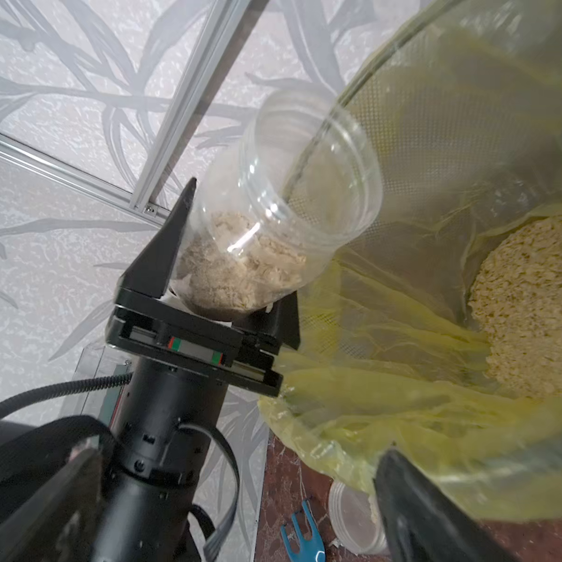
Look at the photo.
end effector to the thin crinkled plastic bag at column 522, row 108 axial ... 19.0 cm.
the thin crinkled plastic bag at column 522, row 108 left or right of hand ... Right.
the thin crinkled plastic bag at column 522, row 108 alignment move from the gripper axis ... Right 20.1 cm, up 9.1 cm.
